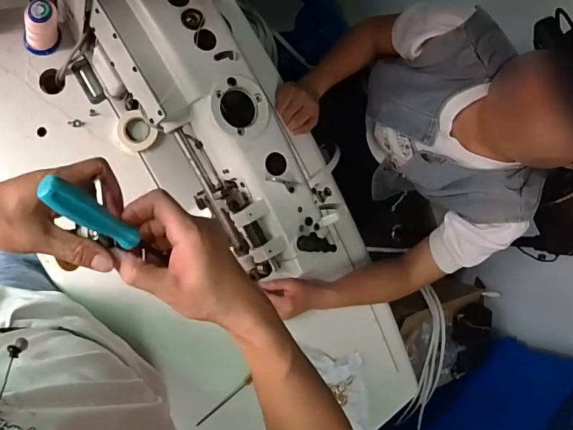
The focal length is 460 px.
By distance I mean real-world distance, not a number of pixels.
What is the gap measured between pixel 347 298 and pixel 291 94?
38.1 cm

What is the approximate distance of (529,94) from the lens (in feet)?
1.731

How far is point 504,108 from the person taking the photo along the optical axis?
0.600m

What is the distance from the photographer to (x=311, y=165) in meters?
0.847

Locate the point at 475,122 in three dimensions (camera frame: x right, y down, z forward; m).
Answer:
(0.320, -0.145, 0.698)

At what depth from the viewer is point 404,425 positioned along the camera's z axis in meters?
1.456

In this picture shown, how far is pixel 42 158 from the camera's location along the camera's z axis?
0.627 metres

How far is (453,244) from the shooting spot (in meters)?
0.811

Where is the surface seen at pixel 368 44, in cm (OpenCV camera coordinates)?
(18.0, -33.5, 86.8)

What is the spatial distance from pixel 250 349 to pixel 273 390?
1.85 inches

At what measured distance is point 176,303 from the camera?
35.5 centimetres

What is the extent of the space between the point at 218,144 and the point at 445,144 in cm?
43.3

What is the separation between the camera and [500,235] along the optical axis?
74.3 centimetres

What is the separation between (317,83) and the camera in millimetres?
833

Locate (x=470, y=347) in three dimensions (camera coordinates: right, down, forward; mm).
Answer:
(691, 461, 1504)

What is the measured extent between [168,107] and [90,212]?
0.257 m

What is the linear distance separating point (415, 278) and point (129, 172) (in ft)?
1.895
